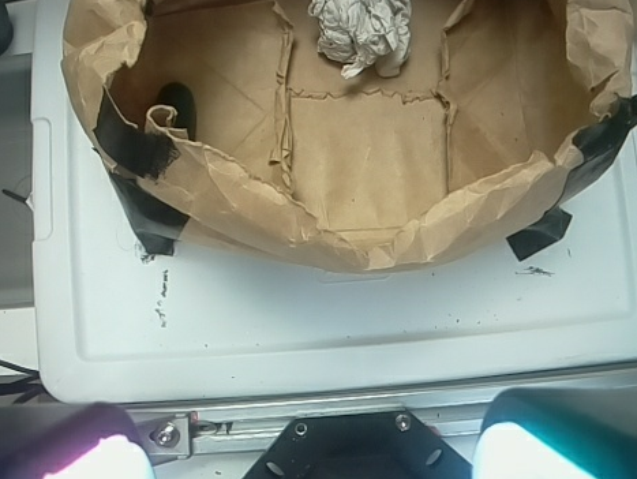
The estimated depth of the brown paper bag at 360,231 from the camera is 28.7 cm.
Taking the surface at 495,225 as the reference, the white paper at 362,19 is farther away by 9.8 cm.
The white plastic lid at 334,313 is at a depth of 28.4 cm.
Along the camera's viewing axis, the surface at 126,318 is 28.1 cm out.
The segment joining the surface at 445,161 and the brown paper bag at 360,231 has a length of 7.2 cm.
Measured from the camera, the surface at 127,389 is 27.5 cm away.
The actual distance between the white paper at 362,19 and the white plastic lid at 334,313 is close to 17.7 cm.
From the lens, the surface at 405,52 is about 28.9 cm away.
